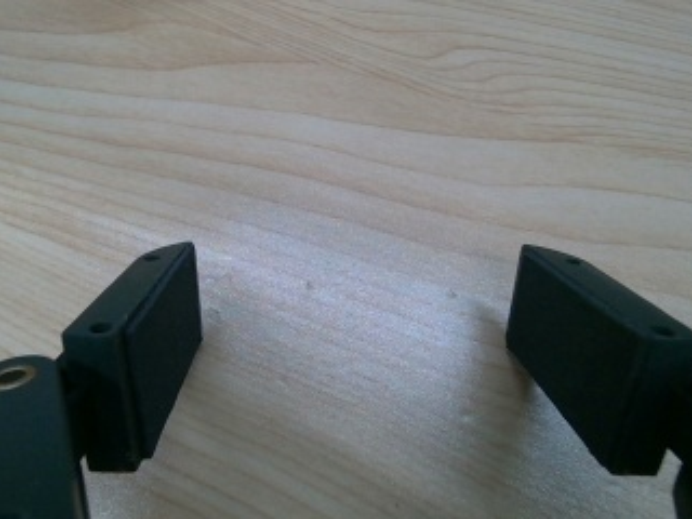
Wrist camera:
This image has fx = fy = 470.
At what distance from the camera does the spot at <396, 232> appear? About 0.117 m.
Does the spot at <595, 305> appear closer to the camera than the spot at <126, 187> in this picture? Yes.
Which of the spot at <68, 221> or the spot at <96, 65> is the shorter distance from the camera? The spot at <68, 221> is in front.
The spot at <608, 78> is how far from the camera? 0.148 m from the camera.
